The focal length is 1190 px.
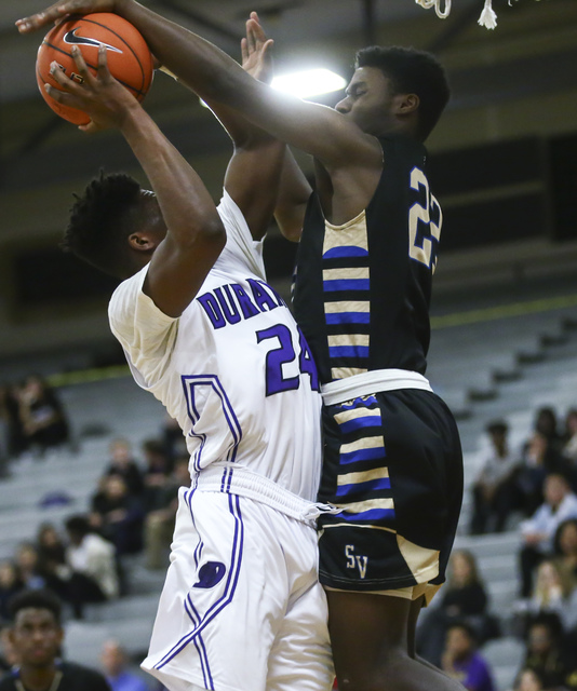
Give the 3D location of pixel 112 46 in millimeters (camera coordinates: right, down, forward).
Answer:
(-558, -949, 3771)

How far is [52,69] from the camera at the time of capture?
3658mm

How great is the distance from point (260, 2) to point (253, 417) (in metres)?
12.3

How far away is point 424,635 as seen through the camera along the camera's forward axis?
9.90m

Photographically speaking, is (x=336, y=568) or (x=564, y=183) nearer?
(x=336, y=568)

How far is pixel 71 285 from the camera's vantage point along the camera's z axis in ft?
66.5

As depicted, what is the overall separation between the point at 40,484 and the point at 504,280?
7.54 m

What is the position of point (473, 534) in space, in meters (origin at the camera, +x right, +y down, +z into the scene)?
(1.87, 1.91, 11.98)

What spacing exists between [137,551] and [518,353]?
605 cm

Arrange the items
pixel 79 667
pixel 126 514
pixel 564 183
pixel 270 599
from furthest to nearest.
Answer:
pixel 564 183 > pixel 126 514 > pixel 79 667 > pixel 270 599

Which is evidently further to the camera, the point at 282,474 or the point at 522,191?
the point at 522,191

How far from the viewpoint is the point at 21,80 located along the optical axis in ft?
59.1

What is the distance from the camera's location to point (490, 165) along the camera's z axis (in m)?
17.8

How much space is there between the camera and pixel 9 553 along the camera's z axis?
14.9 meters

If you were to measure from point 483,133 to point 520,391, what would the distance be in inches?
184

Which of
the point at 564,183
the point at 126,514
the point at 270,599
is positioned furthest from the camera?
the point at 564,183

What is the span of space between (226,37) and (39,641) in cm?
1023

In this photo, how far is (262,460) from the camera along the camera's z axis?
3906mm

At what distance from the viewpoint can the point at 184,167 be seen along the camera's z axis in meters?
3.71

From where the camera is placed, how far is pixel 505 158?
1778 centimetres

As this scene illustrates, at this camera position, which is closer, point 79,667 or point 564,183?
point 79,667

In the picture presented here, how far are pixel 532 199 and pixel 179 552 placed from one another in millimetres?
14626

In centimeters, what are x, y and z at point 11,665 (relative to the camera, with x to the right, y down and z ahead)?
(-245, 283, 1048)
